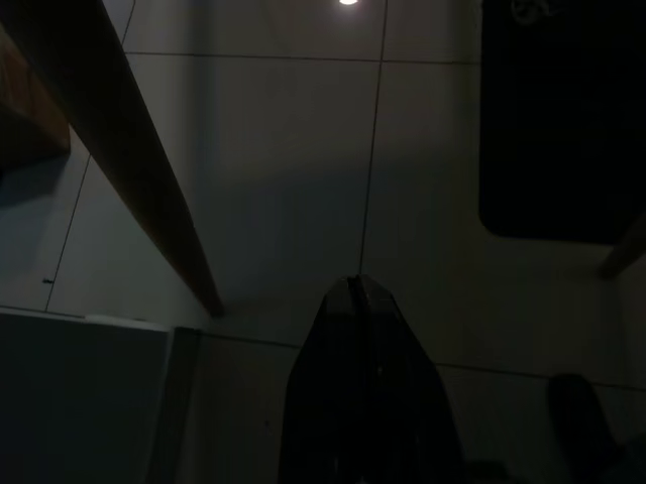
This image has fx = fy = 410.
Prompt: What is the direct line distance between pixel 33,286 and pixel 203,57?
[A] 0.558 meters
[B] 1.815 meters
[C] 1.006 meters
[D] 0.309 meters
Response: [A] 0.558 meters

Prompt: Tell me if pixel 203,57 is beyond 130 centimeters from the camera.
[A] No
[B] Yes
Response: [A] No

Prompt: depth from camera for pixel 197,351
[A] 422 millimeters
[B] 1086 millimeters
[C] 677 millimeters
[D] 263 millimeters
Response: [C] 677 millimeters

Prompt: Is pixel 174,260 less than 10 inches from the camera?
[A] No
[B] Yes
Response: [A] No

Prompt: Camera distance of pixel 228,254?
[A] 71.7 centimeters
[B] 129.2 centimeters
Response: [A] 71.7 centimeters

